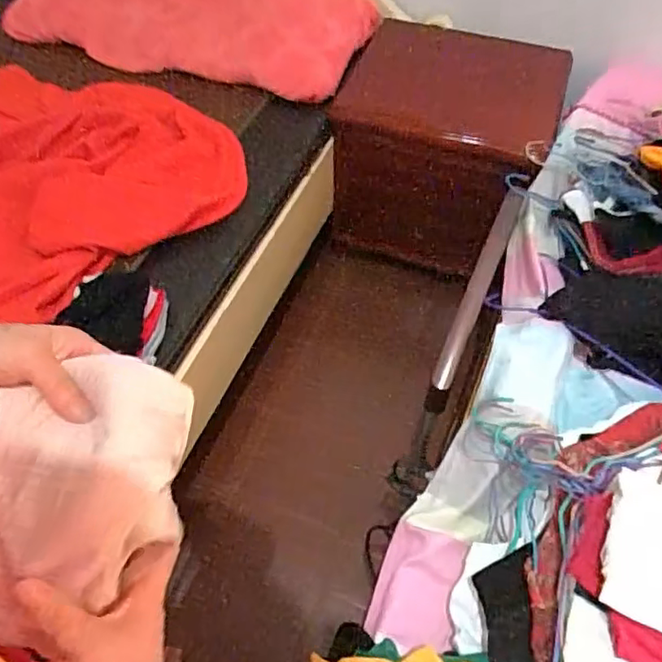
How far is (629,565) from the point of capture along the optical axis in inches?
23.62

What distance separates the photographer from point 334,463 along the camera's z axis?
1292mm

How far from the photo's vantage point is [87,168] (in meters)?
1.147

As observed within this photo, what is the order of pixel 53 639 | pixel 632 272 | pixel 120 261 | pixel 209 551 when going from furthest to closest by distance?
pixel 209 551
pixel 120 261
pixel 632 272
pixel 53 639

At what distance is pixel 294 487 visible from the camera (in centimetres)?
127.3

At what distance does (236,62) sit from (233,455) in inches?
35.06

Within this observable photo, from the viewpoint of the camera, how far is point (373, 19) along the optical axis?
1275 mm

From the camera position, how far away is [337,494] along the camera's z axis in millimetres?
1257

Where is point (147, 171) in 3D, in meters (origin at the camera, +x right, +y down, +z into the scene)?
(-0.354, -0.308, 1.139)

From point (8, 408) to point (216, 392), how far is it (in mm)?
1284

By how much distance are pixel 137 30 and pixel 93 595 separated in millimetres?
1497

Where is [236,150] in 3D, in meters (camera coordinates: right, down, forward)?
(-0.186, -0.355, 1.161)

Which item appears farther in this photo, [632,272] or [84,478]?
[632,272]

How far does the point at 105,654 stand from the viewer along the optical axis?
0.338 m

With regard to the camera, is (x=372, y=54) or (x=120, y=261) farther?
(x=372, y=54)

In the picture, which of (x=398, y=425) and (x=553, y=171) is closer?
(x=553, y=171)

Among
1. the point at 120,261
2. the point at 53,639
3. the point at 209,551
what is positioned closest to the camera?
the point at 53,639

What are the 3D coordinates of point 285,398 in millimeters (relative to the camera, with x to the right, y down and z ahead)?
(-104, 155, 1372)

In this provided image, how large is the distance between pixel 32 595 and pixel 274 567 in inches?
36.48

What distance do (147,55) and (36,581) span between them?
4.724 feet

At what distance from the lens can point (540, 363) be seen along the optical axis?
2.782 feet

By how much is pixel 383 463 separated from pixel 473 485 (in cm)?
49.0

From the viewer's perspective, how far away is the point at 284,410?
1356 millimetres
